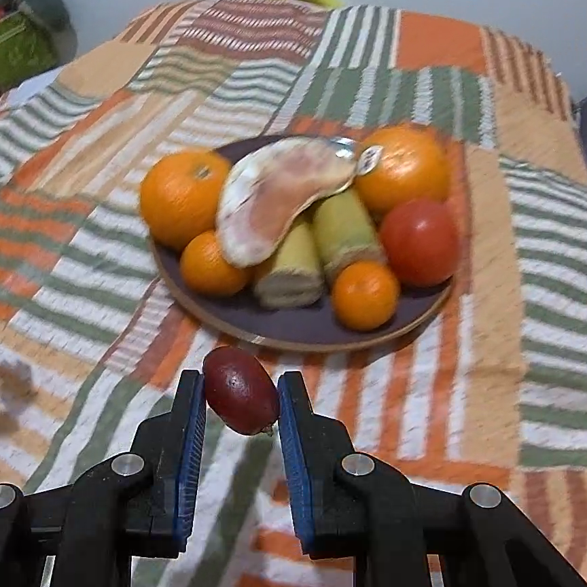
* **the peeled pomelo wedge depth estimate (cm):** 21.9
* **the peeled pomelo wedge real width (cm):** 4.2
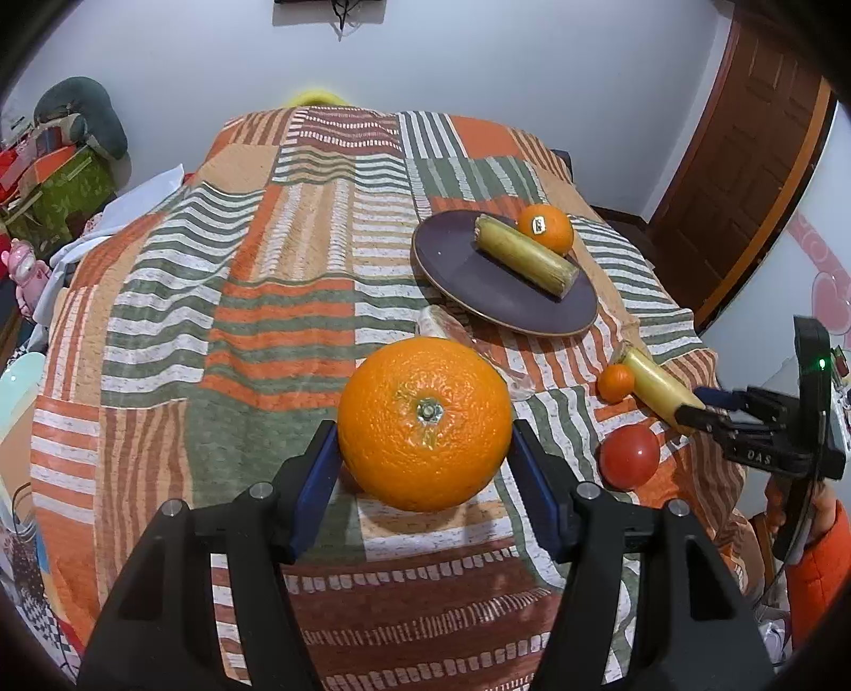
* **the striped patchwork bedspread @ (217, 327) depth estimate (cm):** 21.0
* **the orange @ (424, 416) real width (cm):** 5.8
